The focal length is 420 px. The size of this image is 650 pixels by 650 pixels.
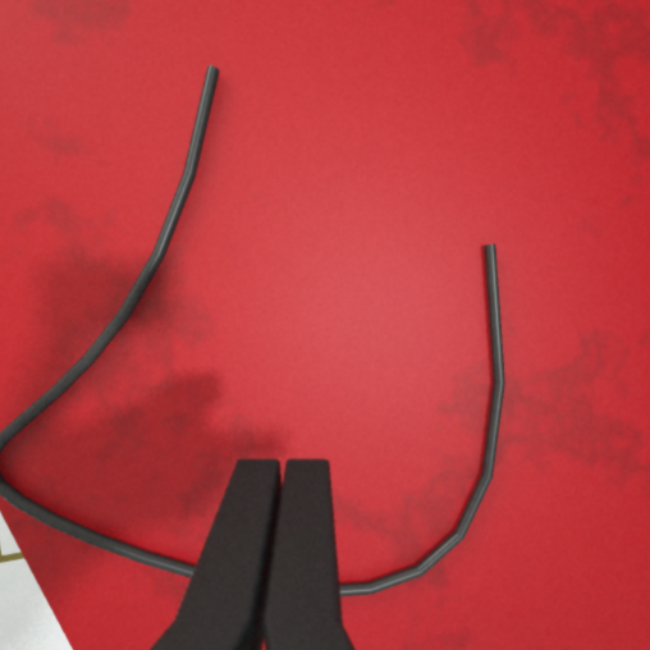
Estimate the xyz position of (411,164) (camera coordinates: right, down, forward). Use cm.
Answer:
(3.8, -7.0, 18.2)

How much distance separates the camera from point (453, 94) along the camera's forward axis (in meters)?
0.183

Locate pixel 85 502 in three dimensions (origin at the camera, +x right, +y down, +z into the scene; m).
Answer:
(-0.097, 0.072, 0.169)

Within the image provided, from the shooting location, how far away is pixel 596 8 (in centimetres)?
19.1

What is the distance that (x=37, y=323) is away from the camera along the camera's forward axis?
0.536 ft

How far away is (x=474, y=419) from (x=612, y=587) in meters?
0.114

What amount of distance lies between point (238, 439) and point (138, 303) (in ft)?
0.227

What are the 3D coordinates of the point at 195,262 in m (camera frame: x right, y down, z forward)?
(-0.053, -0.025, 0.171)

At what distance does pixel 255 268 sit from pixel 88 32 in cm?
10.9

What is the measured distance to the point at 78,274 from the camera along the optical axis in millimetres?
165

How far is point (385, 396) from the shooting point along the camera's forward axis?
18.5 centimetres

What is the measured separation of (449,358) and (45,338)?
0.168 meters

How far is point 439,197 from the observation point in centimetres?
18.4

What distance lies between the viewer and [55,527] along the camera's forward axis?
0.163m

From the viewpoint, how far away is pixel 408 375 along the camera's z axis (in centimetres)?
18.6

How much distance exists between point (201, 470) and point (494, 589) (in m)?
0.148

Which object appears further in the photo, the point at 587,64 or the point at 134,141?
the point at 587,64

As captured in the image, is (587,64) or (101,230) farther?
(587,64)

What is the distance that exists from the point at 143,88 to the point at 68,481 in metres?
0.159

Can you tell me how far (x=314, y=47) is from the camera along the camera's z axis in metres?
0.174
